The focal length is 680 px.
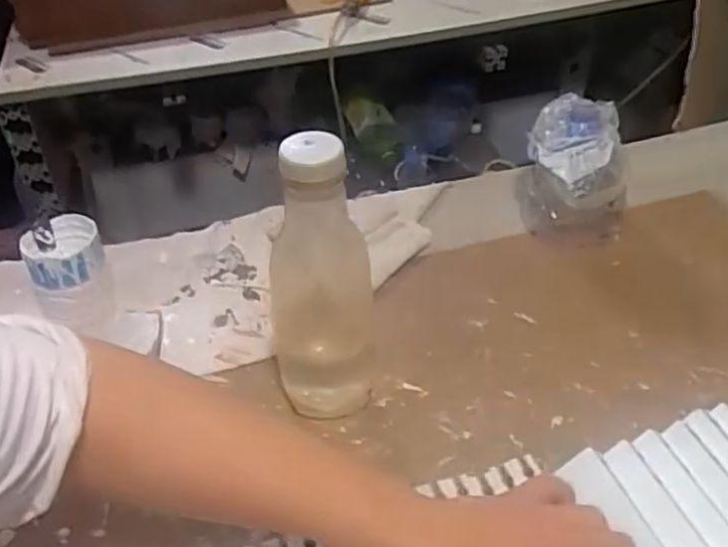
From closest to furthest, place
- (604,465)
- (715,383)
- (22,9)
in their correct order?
1. (604,465)
2. (715,383)
3. (22,9)

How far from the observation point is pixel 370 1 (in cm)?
141.6

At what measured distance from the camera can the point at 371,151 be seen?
154.5 cm

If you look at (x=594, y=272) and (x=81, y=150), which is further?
(x=81, y=150)

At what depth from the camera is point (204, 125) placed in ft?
5.44

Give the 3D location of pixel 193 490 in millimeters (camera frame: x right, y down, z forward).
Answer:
(-86, 109, 339)

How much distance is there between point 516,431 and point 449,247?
243 mm

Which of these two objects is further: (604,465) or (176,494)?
(604,465)

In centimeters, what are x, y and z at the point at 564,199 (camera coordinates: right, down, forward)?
(19.3, -7.1, 67.3)

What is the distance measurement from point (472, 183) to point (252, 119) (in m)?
0.93

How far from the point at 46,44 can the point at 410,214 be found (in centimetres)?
99.7

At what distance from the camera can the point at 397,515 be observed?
1.199 feet

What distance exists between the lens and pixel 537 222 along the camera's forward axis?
0.73m

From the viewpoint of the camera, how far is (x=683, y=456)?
47.2 cm

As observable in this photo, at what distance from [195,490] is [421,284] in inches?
14.57

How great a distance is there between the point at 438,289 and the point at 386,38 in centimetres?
77.0

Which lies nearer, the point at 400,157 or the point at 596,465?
the point at 596,465

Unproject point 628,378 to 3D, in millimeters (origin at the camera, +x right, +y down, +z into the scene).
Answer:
(213, 85, 567)

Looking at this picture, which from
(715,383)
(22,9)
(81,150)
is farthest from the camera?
(81,150)

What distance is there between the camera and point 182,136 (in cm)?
168.4

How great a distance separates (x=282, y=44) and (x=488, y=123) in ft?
2.36

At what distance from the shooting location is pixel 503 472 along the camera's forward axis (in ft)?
1.50

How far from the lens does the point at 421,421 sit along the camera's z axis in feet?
1.76
